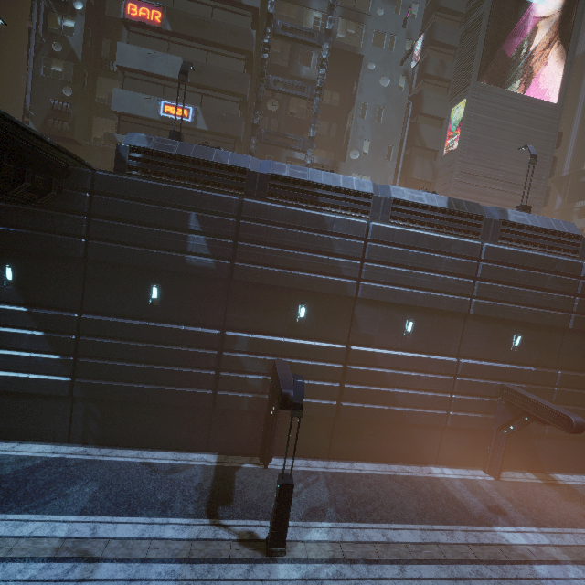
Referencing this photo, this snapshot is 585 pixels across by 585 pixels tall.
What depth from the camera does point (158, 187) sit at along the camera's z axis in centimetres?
1228

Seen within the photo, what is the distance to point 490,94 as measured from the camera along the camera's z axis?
25.3m

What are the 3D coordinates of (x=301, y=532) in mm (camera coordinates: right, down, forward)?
(310, 8556, 10430)

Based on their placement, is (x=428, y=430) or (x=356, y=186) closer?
(x=356, y=186)

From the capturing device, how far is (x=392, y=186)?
48.0 ft

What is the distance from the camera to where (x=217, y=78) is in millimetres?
20969

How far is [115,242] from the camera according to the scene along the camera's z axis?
12469mm

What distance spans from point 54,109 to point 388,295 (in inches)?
1030

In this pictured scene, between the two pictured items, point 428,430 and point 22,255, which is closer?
point 22,255

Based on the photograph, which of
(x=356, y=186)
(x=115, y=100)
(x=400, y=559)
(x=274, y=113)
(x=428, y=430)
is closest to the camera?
(x=400, y=559)

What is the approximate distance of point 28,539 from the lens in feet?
28.7

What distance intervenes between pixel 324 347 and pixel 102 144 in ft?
77.7

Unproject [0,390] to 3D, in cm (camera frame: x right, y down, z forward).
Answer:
(-1228, 413, 1230)

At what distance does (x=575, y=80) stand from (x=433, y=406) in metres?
60.2

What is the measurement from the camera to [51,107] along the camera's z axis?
20.8 metres

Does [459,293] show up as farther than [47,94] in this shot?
No

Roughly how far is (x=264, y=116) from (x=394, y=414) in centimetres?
2427

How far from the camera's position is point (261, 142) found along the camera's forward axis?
22984mm

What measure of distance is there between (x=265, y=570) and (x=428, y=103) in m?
35.2

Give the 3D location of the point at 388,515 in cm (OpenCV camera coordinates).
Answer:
(384, 900, 1177)

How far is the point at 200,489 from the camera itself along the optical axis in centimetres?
1166

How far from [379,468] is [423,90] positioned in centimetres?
3167

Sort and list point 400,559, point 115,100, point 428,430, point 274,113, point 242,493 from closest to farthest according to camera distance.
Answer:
1. point 400,559
2. point 242,493
3. point 428,430
4. point 115,100
5. point 274,113
